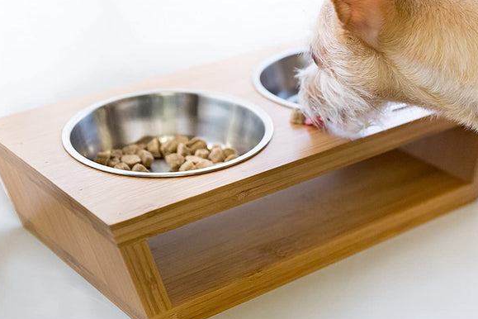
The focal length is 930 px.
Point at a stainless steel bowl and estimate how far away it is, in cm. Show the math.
Position in the image: (166, 125)
Edges: (63, 131), (272, 123)
Size in pixels = sqrt((272 - 63)**2 + (131 - 123)**2) = 209 px
Real size ~ 14.7 cm
Distance from the camera = focal length * real size / size in pixels = 930 * 14.7 / 209 = 65.4 cm
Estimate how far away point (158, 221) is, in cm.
52.3
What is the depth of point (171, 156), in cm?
63.5
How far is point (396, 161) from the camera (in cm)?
70.7
